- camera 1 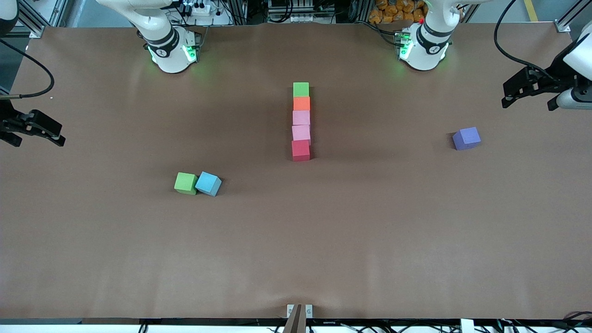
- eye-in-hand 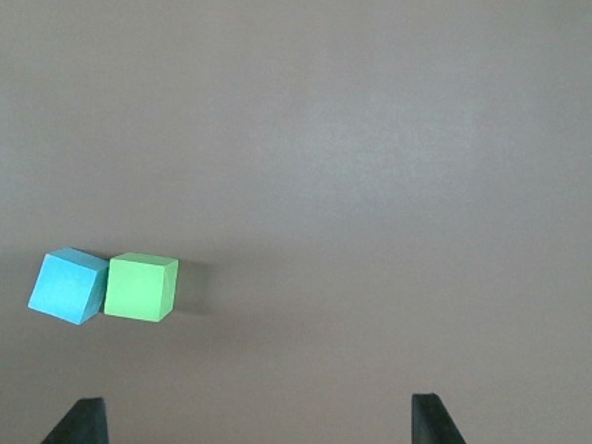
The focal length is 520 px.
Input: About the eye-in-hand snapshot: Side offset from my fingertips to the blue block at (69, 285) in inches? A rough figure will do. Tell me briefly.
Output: Estimate: 9 inches left.
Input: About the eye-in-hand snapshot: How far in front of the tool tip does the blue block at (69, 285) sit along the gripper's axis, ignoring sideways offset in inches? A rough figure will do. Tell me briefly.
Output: About 15 inches along the axis.
